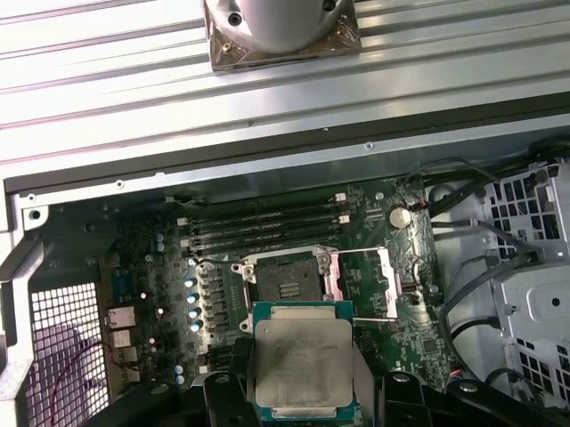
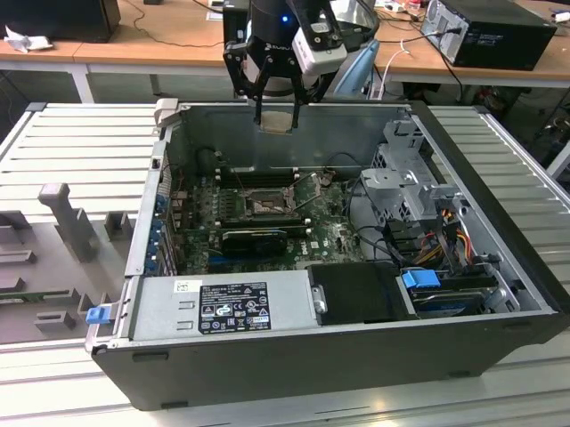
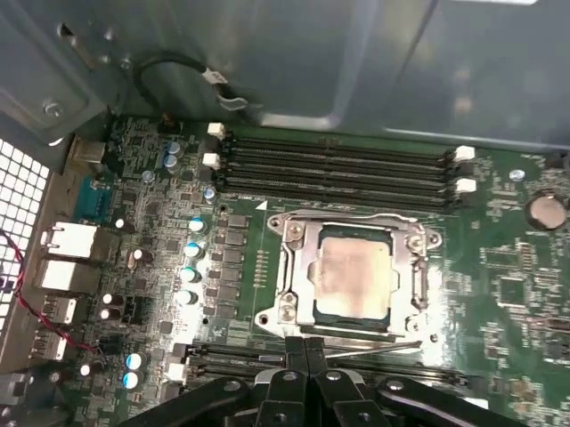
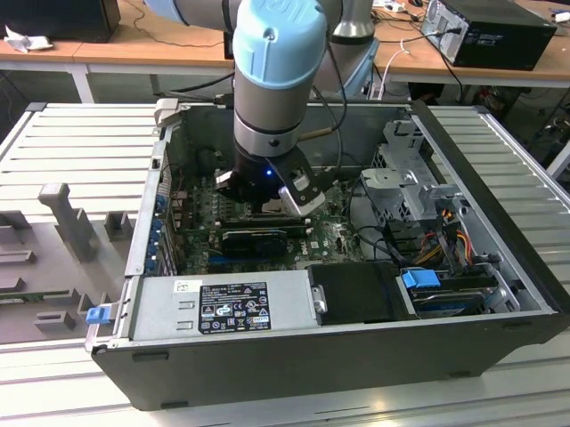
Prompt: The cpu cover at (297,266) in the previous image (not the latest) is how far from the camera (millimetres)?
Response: 198

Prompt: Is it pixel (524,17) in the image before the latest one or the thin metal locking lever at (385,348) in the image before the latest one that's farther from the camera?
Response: thin metal locking lever at (385,348) in the image before the latest one

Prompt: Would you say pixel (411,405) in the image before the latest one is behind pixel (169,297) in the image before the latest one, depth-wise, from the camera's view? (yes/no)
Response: No.

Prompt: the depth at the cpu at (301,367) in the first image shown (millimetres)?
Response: 157

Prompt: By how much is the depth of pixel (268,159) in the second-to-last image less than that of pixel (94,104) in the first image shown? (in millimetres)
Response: 158

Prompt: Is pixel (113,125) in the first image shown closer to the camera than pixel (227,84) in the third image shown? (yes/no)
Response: No.

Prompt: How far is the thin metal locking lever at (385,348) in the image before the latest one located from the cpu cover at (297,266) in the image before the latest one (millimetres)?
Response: 64

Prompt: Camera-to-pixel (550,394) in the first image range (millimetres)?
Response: 296

